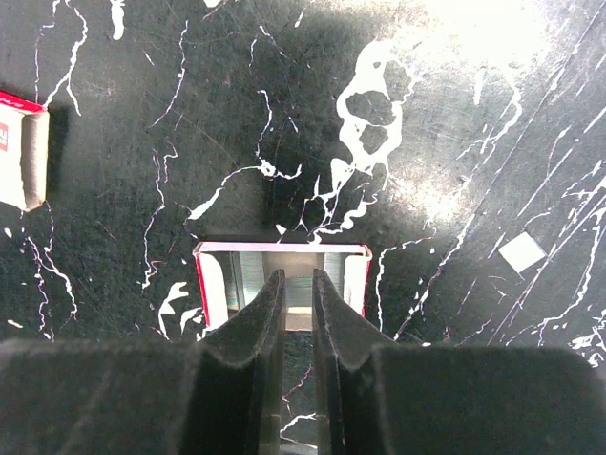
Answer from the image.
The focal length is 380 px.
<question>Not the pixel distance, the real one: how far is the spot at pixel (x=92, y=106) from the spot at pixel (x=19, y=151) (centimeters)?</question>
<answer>About 2.9 centimeters.</answer>
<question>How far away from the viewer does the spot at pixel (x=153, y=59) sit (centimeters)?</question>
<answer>About 12.7 centimeters.</answer>
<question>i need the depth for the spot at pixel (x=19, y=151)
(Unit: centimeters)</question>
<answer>About 13.2 centimeters.</answer>
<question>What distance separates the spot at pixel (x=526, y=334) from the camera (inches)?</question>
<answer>About 6.5 inches.</answer>
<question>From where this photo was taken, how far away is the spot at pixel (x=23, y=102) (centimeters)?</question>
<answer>About 13.4 centimeters.</answer>
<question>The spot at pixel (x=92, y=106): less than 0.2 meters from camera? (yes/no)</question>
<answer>Yes.</answer>
